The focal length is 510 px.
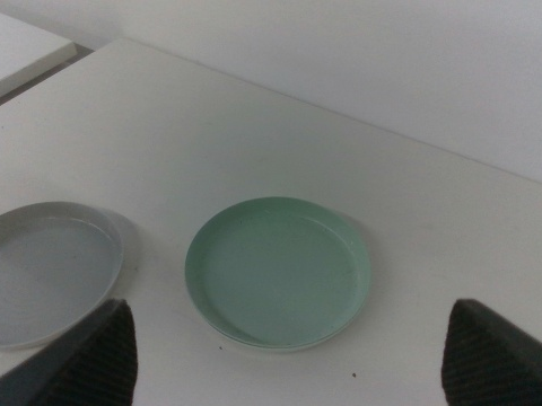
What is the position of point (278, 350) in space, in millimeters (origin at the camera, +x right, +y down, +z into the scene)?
(7, 133, 462)

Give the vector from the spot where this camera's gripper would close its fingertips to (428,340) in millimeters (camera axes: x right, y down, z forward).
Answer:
(143, 97, 364)

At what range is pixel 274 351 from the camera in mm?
465

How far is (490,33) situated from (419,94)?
0.11 m

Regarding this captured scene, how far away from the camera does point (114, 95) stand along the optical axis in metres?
0.75

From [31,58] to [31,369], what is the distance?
2.837 feet

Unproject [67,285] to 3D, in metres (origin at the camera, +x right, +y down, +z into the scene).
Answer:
(-0.208, 0.085, 0.521)

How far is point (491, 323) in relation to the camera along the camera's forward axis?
102mm

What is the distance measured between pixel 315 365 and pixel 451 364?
1.199 ft

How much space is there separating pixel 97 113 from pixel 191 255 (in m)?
0.31

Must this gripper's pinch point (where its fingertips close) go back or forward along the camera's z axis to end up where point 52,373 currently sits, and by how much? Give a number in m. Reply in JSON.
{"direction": "back", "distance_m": 0.037}

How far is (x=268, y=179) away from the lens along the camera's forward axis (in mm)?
628

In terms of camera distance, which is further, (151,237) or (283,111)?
(283,111)

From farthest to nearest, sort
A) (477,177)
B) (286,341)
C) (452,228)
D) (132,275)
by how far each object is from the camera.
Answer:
(477,177)
(452,228)
(132,275)
(286,341)

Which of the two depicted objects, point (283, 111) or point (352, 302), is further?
point (283, 111)

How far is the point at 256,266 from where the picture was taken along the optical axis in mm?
537

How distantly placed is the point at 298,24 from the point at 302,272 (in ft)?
1.12

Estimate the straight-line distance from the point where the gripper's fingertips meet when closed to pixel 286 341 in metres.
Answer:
0.37

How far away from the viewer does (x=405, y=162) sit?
2.136ft

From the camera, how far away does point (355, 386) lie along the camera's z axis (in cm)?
45.1

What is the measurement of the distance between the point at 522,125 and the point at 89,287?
20.26 inches

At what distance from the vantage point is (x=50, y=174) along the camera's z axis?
63.3 cm

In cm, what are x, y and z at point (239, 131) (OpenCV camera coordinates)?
(-4.2, -9.7, 69.1)

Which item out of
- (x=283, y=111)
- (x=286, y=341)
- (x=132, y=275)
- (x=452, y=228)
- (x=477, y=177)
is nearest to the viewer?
(x=286, y=341)

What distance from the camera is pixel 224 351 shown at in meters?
0.47

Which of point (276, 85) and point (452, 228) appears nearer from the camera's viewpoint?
point (452, 228)

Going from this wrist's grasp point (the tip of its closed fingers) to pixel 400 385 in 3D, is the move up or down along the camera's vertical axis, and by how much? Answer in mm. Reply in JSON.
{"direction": "down", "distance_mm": 129}
